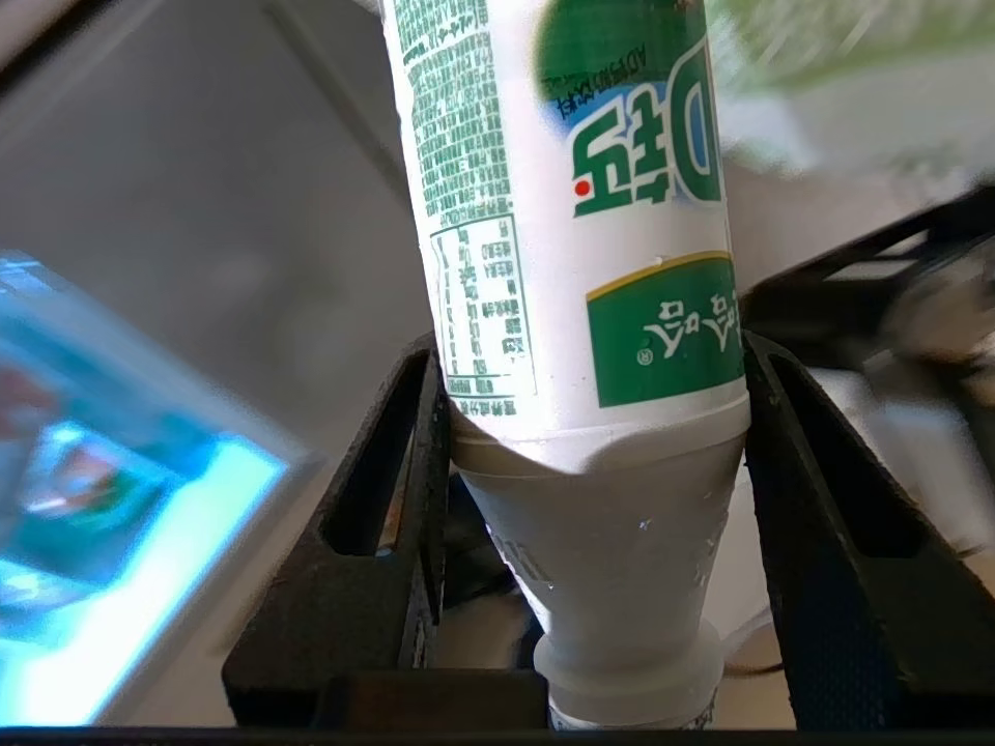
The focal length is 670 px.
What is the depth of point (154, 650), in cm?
100.3
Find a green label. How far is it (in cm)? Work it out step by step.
Pixel: (664, 319)
Edges: (655, 266), (675, 395)
Size in the image = sqrt((675 - 655)^2 + (395 - 266)^2) = 131 px
Physical size ≈ 2.0 cm
Depth = focal length * physical size / size in the image = 670 * 2.0 / 131 = 10.2 cm
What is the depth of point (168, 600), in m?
1.024
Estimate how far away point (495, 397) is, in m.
0.110
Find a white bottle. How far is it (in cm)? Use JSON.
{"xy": [553, 89], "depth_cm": 9.8}
